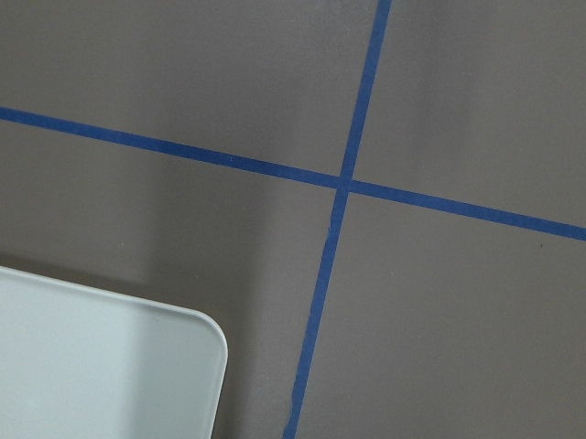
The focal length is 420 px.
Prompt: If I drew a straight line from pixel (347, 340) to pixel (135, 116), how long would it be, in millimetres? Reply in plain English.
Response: The actual distance between pixel (347, 340) and pixel (135, 116) is close to 251 millimetres.

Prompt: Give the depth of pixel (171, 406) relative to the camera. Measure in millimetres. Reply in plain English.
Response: Seen from the camera, pixel (171, 406) lies at a depth of 350 millimetres.

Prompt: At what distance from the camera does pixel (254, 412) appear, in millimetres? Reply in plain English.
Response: Looking through the camera, pixel (254, 412) is about 352 millimetres away.

